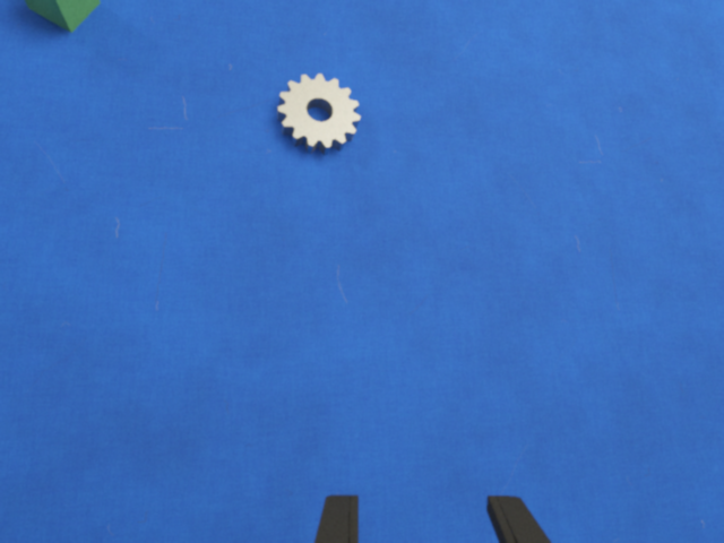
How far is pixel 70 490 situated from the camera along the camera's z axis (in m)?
0.212

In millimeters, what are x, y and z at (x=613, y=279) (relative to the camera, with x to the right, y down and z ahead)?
(159, 5, 304)

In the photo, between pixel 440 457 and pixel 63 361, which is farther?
pixel 440 457

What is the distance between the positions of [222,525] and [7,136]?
0.220m

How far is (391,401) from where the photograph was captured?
0.253 m

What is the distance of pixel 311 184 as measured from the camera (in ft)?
0.900

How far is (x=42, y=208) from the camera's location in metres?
0.239

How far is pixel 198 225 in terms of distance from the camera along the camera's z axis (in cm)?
25.4

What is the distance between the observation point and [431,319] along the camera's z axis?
27.0 cm

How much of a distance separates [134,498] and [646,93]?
0.411 metres

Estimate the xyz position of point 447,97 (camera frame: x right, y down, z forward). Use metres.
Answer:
(0.055, -0.112, 0.311)

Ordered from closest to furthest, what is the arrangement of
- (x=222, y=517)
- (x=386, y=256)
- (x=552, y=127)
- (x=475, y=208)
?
(x=222, y=517), (x=386, y=256), (x=475, y=208), (x=552, y=127)

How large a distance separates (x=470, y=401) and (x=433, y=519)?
6.2cm

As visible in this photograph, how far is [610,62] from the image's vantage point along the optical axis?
352 mm

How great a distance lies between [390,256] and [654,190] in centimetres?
19.8

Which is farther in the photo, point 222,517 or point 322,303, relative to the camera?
point 322,303

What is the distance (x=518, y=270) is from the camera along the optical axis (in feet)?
0.951
